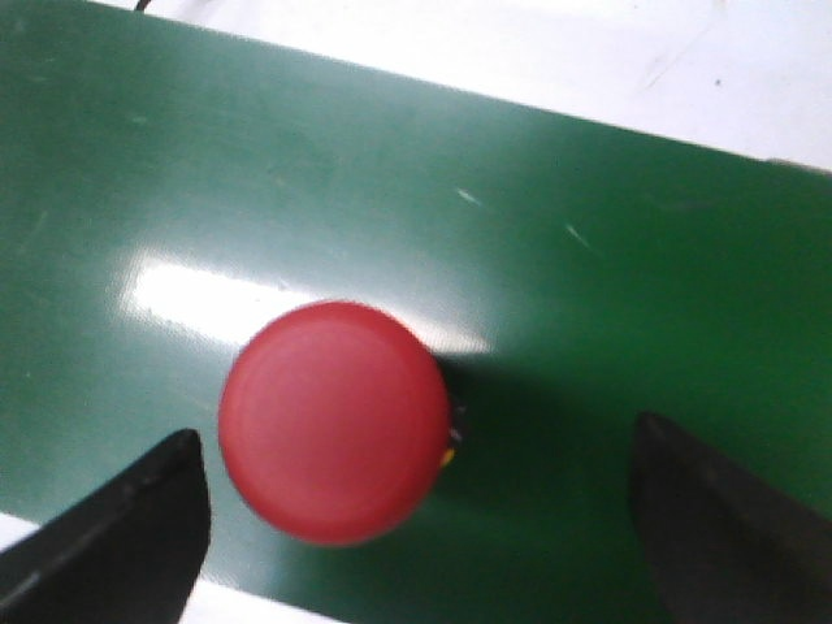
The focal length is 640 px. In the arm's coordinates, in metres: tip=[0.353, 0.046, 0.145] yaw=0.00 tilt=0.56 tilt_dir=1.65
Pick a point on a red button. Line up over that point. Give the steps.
Red button: pixel (333, 406)
Going straight down, the gripper lands at: (428, 472)
Gap right in the picture ≈ -0.012 m
Gap up in the picture ≈ 0.011 m
Picture right, in the arm's axes = (cos(yaw), sin(yaw)) = (cos(0.00), sin(0.00)) = (1.000, 0.000)
Picture up, in the arm's axes = (-sin(yaw), cos(yaw)) = (0.000, 1.000)
Move = gap right * picture right + gap up * picture up = -0.012 * (1.000, 0.000) + 0.011 * (0.000, 1.000) = (-0.012, 0.011) m
Goal = tip + move = (0.353, 0.046) + (-0.012, 0.011) = (0.341, 0.057) m
Length of the move = sqrt((-0.012)^2 + 0.011^2) = 0.016 m
Already lined up (within 0.02 m)? 0.016 < 0.02, so yes
